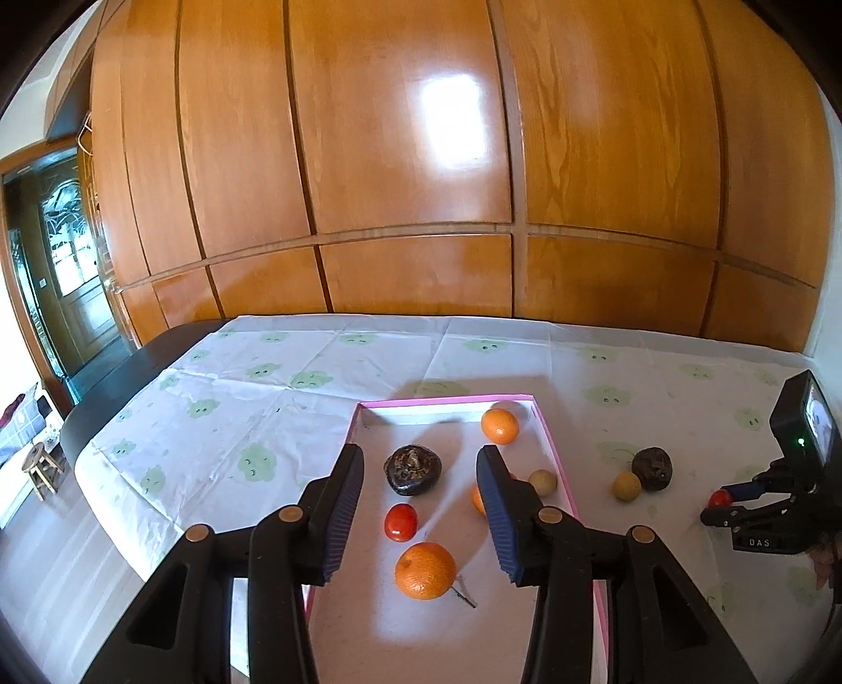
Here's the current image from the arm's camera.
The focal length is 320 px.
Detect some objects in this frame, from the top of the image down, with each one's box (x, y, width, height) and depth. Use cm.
white tray: [308, 395, 299, 289]; 16.4 cm
orange fruit: [481, 408, 38, 37]; 29.1 cm
small tan ball: [528, 469, 29, 29]; 23.7 cm
small tan ball: [612, 471, 30, 31]; 22.2 cm
orange fruit: [395, 541, 62, 59]; 17.2 cm

